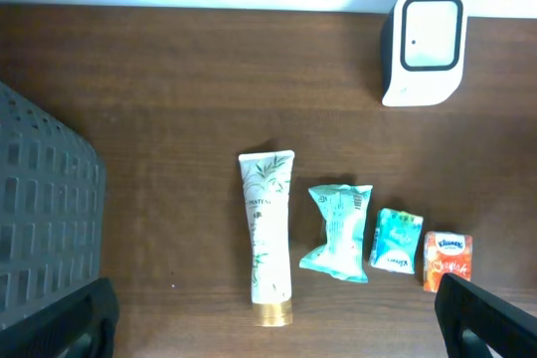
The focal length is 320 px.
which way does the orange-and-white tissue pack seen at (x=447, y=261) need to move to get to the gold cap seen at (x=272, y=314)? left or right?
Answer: left
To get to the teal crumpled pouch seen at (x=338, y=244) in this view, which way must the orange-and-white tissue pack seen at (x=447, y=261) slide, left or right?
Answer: left
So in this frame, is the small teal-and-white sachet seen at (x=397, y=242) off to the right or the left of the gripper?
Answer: right
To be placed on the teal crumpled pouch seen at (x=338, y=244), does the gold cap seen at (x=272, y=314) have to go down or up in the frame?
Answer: up
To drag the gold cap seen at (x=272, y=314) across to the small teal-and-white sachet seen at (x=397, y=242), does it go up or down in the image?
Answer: up
